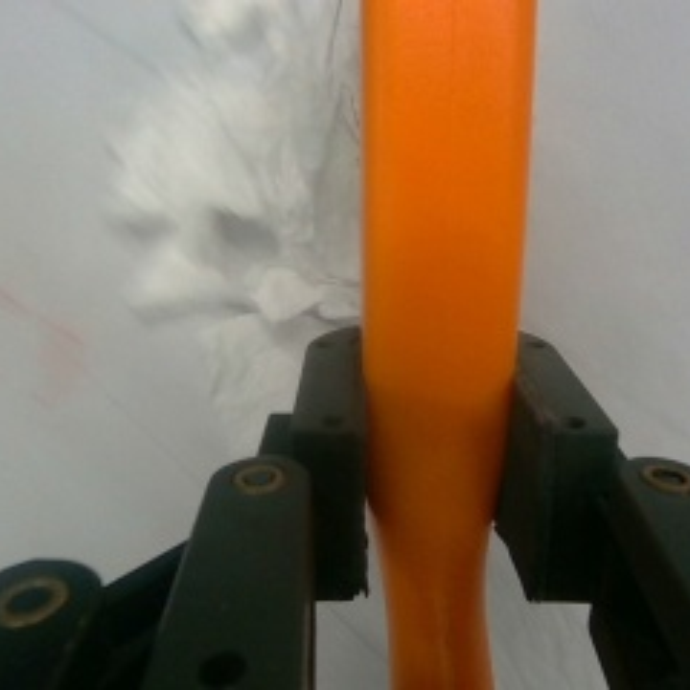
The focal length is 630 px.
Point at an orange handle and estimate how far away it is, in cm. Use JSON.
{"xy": [444, 47], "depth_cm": 7.6}
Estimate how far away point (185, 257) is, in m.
0.20
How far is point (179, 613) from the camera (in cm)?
5.2
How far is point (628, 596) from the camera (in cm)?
6.9
